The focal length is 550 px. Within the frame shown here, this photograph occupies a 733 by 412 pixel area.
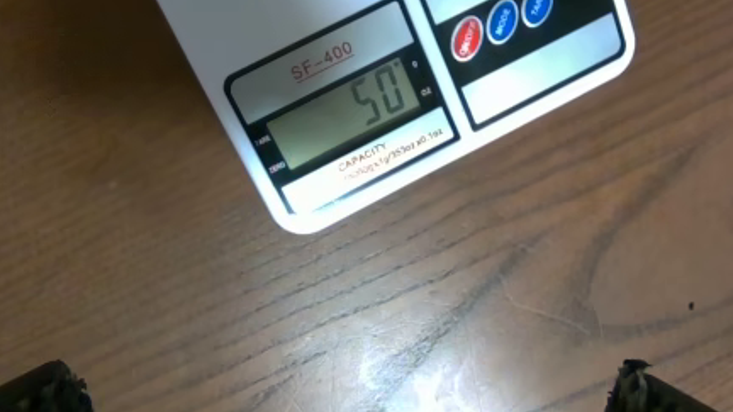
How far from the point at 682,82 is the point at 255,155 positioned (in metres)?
0.18

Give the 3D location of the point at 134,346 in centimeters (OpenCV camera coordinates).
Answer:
(-8.8, 5.3, 20.6)

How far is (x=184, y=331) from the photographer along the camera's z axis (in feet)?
0.68

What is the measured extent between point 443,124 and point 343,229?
55 mm

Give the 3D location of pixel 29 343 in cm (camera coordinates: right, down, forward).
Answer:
(-12.5, 5.1, 19.9)

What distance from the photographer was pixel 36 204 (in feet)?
0.64

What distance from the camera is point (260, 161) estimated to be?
0.616 feet

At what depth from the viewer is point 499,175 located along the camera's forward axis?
0.729 feet

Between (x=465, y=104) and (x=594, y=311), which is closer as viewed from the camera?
(x=465, y=104)

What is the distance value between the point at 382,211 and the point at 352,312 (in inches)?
1.66

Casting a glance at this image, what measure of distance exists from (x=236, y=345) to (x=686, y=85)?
21.2 centimetres

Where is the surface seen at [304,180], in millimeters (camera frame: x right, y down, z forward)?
(-22, -9, 192)

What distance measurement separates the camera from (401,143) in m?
0.20

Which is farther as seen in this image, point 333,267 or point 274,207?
point 333,267

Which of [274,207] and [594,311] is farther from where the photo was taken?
[594,311]

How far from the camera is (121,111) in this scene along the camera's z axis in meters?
0.20

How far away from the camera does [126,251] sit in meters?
0.20

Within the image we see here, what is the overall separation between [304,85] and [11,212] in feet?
0.38

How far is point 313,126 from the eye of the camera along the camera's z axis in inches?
7.44

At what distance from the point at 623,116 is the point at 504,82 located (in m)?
0.06

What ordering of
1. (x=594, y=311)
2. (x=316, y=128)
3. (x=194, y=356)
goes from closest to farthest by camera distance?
(x=316, y=128)
(x=194, y=356)
(x=594, y=311)

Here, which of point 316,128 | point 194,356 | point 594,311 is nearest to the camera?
point 316,128

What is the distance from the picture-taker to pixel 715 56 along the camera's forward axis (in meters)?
0.23
